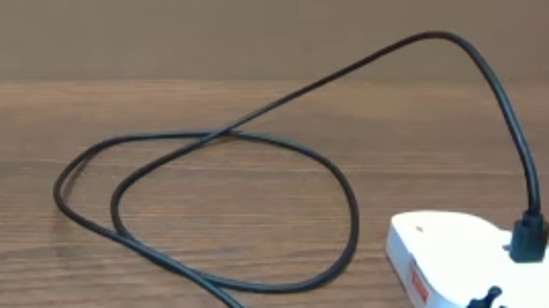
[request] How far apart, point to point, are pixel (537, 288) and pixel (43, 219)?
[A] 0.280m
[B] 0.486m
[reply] A
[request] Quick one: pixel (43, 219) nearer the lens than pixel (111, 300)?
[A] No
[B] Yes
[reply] A
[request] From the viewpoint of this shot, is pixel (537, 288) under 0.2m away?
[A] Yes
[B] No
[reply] B
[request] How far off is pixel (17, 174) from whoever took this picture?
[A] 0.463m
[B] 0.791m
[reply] A
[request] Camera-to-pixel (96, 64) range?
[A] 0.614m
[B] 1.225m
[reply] A
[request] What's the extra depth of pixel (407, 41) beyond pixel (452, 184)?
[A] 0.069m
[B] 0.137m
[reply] B
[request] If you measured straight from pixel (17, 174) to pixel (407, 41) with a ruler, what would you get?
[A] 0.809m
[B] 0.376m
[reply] B
